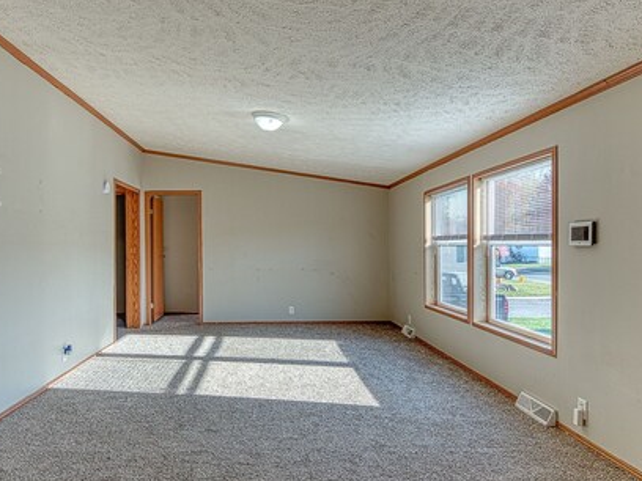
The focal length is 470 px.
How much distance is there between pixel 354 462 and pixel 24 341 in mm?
2416

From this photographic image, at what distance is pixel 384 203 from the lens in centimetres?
710

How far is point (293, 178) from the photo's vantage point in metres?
6.80

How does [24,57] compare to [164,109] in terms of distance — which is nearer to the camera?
[24,57]

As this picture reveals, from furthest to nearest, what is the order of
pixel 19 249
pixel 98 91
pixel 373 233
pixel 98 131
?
pixel 373 233, pixel 98 131, pixel 98 91, pixel 19 249

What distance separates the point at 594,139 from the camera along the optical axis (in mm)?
2925

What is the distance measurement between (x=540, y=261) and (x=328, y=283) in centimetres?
366

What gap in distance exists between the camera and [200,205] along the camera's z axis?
6.55 m

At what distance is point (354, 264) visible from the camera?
6974 mm

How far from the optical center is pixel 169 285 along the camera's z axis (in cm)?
762

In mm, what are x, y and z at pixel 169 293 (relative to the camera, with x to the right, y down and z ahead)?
(-2592, 893, 7592)

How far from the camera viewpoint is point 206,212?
656 cm

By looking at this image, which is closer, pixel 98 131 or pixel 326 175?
pixel 98 131

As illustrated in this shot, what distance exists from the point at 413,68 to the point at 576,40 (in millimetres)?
786

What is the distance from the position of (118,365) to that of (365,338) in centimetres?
293

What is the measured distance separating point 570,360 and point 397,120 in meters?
2.05

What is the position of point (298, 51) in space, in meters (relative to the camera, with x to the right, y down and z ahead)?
(-0.15, -1.09, 2.69)

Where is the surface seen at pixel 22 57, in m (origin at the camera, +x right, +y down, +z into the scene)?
(-2.11, -1.30, 3.03)

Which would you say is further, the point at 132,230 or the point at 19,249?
the point at 132,230

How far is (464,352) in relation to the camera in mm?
4592

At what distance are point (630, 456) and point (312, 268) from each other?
4.61 m

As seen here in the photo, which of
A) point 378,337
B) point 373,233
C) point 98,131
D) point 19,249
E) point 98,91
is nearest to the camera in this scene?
point 19,249

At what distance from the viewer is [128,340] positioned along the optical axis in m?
5.32
